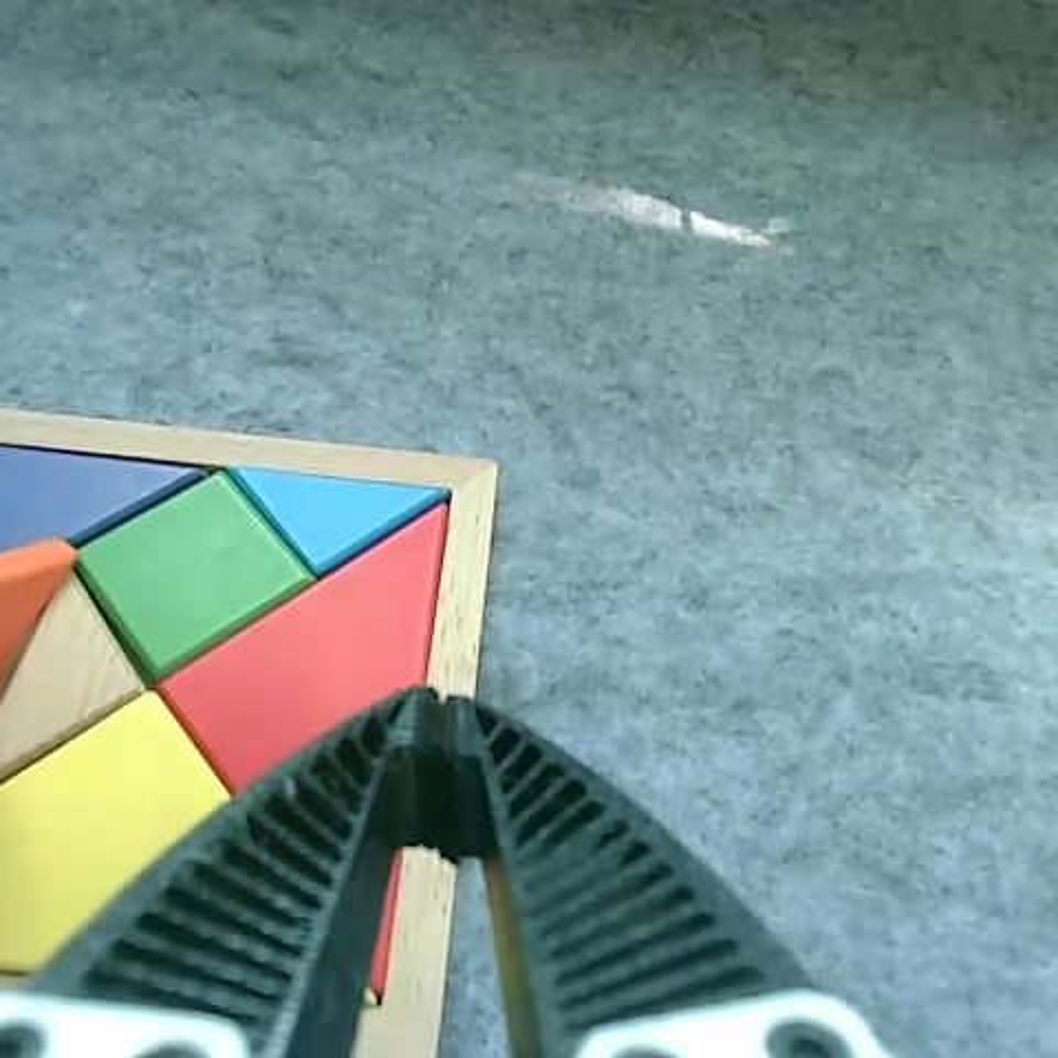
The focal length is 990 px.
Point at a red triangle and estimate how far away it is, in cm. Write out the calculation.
Position in the image: (347, 644)
Edge pixels: (196, 742), (438, 588)
Apparent size = sqrt((438 - 196)**2 + (742 - 588)**2) = 287 px
True size ~ 5.3 cm
Distance = focal length * true size / apparent size = 990 * 5.3 / 287 = 18.3 cm
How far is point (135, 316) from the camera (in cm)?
24.6
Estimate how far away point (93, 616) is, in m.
0.19
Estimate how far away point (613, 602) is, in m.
0.21
